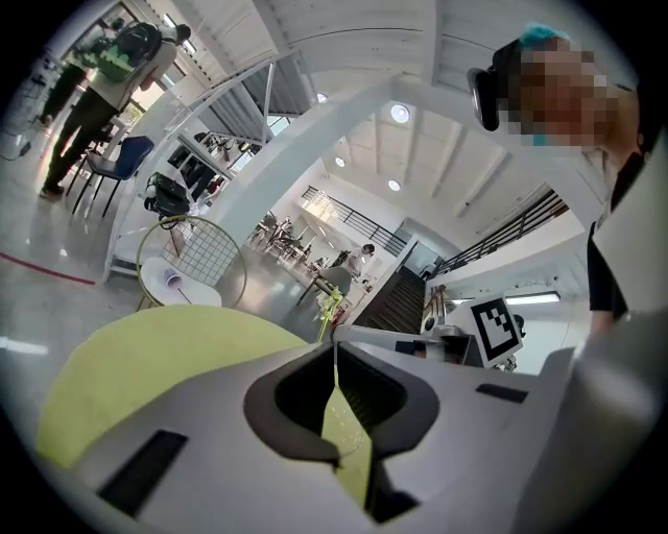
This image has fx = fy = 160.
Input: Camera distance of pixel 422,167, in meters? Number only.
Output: 5.024
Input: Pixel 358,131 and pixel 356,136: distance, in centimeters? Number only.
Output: 25.4
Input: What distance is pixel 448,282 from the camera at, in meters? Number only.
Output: 3.529
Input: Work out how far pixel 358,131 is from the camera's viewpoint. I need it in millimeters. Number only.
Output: 5118
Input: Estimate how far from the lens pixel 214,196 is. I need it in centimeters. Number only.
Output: 153.9
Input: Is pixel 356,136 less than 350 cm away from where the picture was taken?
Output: nope
